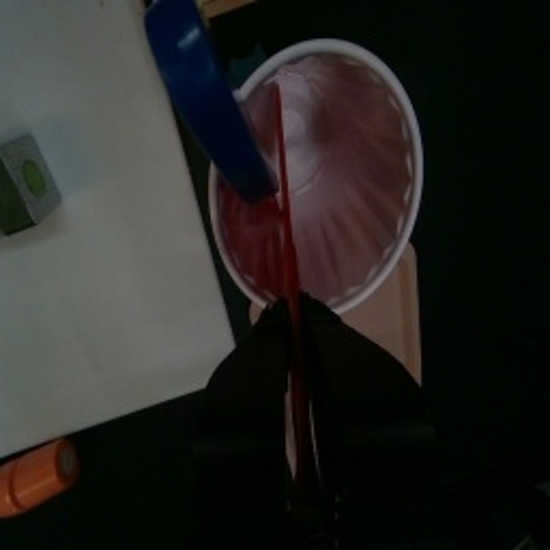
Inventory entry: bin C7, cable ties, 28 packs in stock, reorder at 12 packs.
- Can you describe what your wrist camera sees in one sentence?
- In a dim scene, my dark gripper holds a thin red object in front of the open mouth of a white-rimmed cup, with a blue curved object, a white sheet, a small green and grey block and an orange cylindrical object nearby.
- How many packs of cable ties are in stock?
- There are 28 packs of cable ties in stock.
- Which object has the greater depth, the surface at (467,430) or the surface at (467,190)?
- The surface at (467,430)
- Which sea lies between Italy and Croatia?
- The Adriatic Sea lies between Italy and Croatia.
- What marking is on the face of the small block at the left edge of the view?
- A green oval on grey
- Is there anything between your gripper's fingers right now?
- Yes, a thin red object is held between my fingers.
